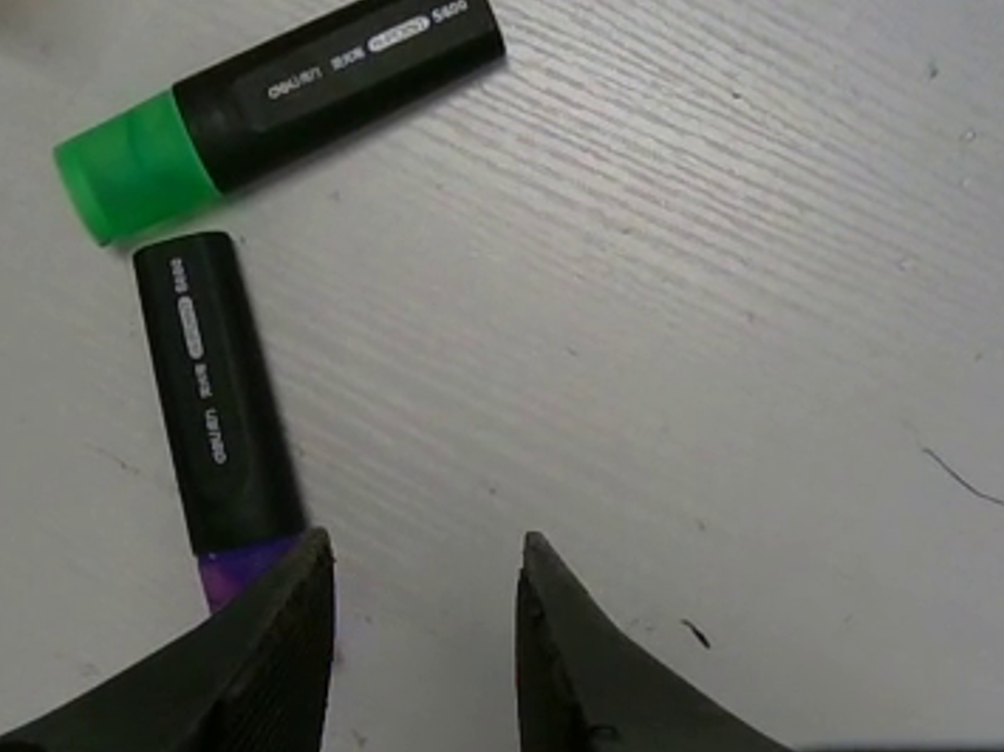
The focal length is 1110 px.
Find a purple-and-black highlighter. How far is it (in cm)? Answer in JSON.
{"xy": [233, 465], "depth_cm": 25.4}
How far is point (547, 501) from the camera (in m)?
0.261
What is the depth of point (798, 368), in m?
0.253
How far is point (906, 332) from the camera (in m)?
0.250
